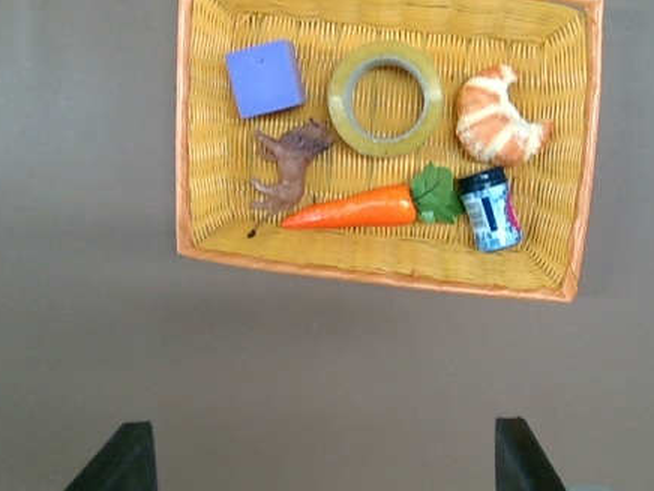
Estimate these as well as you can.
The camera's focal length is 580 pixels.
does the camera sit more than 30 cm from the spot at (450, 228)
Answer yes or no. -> Yes.
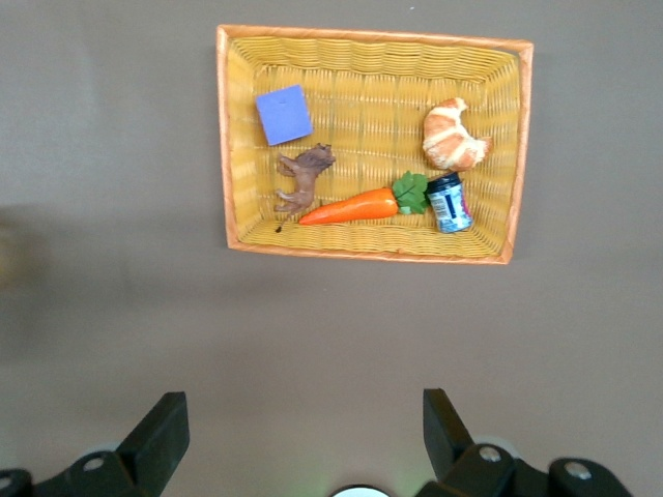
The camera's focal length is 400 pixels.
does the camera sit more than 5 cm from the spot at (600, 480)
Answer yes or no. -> Yes.
